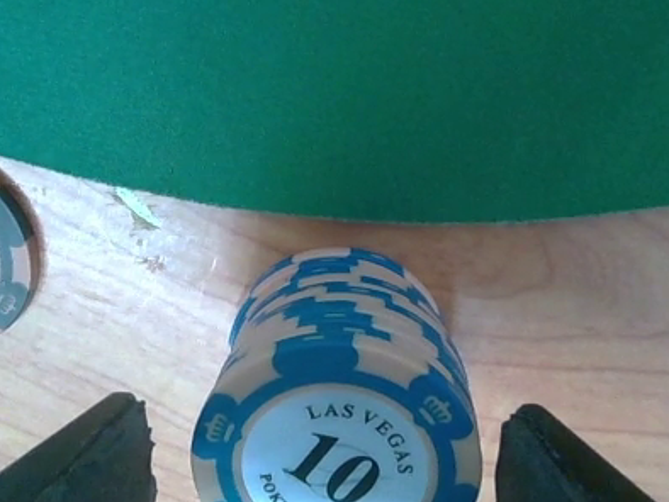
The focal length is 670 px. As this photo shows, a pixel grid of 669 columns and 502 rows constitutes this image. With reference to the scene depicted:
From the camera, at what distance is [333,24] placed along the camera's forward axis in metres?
0.10

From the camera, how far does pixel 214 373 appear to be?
0.434ft

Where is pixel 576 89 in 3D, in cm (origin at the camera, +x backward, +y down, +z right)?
(-10.5, -2.6, 3.9)

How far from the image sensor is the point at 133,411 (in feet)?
0.29

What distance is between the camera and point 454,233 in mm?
118

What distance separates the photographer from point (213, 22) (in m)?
0.10

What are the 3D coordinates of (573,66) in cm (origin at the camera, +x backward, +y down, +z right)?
(-10.4, -2.9, 3.8)

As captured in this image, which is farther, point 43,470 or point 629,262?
point 629,262

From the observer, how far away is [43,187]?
120 mm

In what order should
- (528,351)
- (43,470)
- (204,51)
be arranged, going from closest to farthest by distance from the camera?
(43,470) < (204,51) < (528,351)

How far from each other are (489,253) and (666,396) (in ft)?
0.15

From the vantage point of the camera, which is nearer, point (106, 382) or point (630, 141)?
point (630, 141)

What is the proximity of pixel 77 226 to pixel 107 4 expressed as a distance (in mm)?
41

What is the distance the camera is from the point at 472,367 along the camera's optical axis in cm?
12.8

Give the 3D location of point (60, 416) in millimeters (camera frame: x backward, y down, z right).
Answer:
(-138, 34, -57)

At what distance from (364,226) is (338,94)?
24 millimetres

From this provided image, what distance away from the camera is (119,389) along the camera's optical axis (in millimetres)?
135

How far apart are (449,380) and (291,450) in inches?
0.90

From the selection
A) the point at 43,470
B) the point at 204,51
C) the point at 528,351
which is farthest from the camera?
the point at 528,351

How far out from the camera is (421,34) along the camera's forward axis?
4.07 inches

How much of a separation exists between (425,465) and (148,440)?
0.131 feet

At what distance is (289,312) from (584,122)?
0.186 ft
